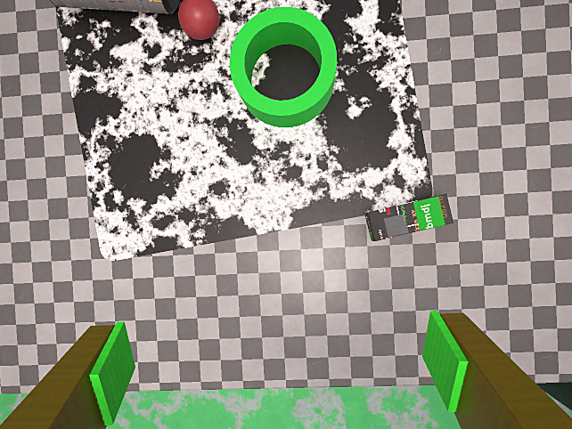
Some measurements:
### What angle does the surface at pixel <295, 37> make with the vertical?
0°

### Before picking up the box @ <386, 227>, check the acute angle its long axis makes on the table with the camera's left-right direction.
14°

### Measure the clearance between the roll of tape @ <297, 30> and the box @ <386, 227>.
0.117 m

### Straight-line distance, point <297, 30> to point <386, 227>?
0.217 m

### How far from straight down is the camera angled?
5°

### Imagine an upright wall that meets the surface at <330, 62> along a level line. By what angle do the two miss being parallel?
89°

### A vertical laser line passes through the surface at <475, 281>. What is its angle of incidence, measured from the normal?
0°

